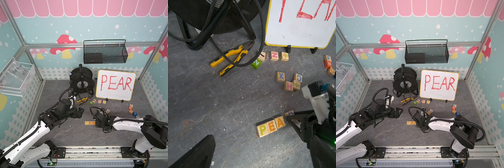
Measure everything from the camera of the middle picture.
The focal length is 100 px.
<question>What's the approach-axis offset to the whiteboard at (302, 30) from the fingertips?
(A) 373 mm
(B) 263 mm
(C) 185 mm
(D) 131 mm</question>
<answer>A</answer>
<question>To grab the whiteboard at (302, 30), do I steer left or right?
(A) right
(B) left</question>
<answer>A</answer>
